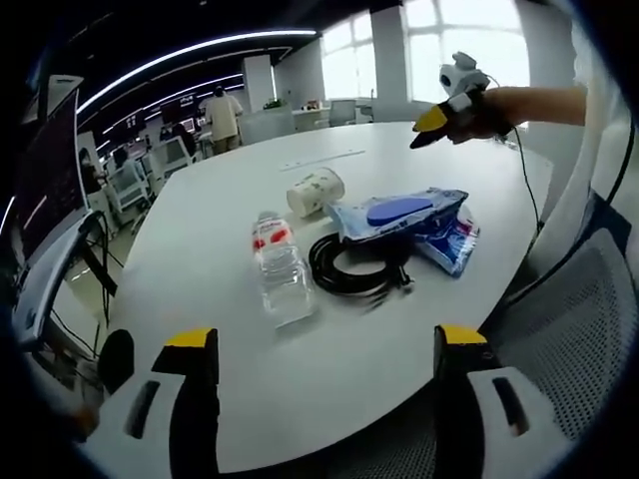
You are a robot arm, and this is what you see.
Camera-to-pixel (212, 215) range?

approx. 40.8 cm

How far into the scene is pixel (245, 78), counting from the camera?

approx. 413.5 cm

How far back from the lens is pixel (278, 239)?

approx. 22.5 cm

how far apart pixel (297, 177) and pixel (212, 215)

approx. 23.1 cm

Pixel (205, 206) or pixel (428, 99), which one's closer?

pixel (205, 206)

